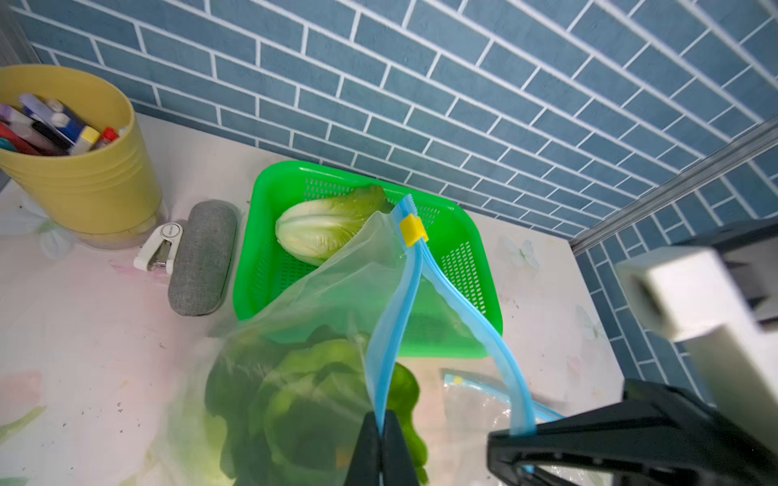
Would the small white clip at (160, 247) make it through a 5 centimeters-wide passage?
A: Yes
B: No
A
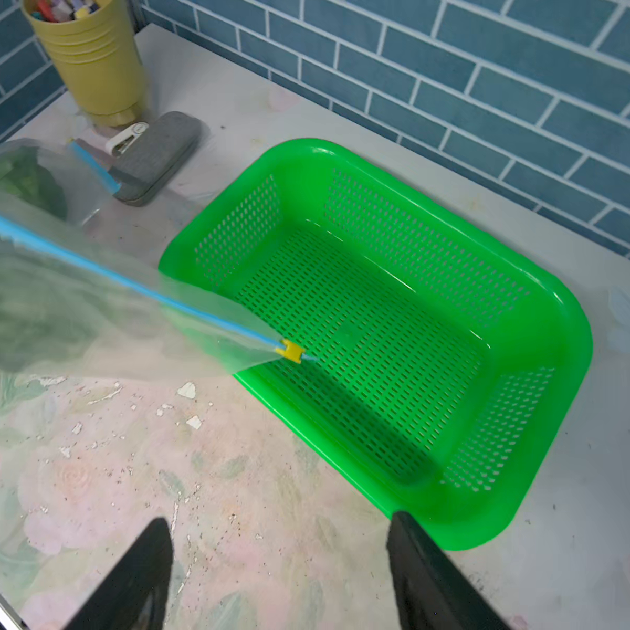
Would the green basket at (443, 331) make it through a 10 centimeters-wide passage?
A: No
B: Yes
A
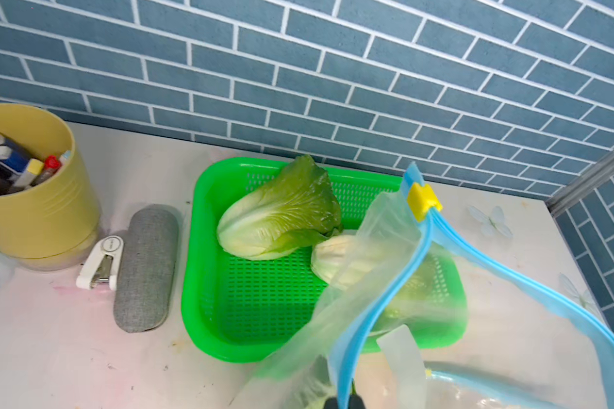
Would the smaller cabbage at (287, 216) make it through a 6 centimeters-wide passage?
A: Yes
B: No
B
